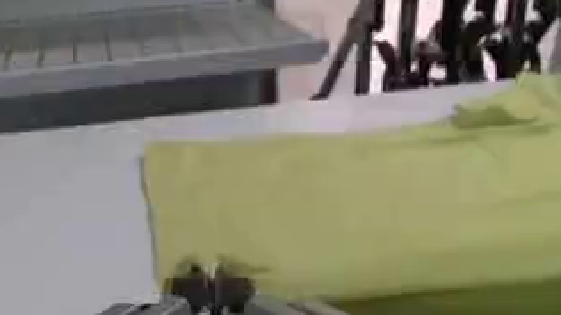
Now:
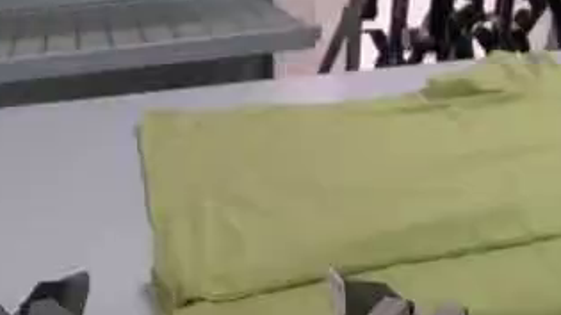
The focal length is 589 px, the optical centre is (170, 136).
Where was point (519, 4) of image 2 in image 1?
[529, 15]
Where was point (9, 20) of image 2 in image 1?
[4, 32]
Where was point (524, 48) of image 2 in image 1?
[537, 61]
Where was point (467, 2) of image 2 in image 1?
[477, 14]
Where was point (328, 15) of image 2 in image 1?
[335, 28]
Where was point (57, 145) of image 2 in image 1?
[52, 179]
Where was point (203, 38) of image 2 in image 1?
[206, 52]
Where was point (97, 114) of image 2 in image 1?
[95, 143]
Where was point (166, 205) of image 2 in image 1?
[175, 257]
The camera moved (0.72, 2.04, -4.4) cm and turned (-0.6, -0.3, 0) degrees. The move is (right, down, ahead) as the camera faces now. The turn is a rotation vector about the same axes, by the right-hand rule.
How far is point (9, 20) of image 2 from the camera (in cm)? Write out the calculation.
In image 1: (4, 32)
Lens distortion: small
Without the rotation = (4, 32) rotated by (0.6, 0.3, 0) degrees = (7, 26)
Disparity in y = 26 - 20 = 6 px, too small to triangulate
Depth ~ 119.0 cm
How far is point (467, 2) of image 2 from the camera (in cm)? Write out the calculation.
In image 1: (477, 14)
Lens distortion: small
Without the rotation = (477, 14) rotated by (0.6, 0.3, 0) degrees = (482, 7)
Disparity in x = 482 - 467 = 15 px
Pixels from centre = 482 - 170 = 312 px
Depth = (focal length * move right - pixels from centre * move ahead) / disparity = (589 * 0.72 - 312 * (-4.4)) / 15 = (424.08 - (-1372.8)) / 15 = 1796.88 / 15 = 119.8 cm
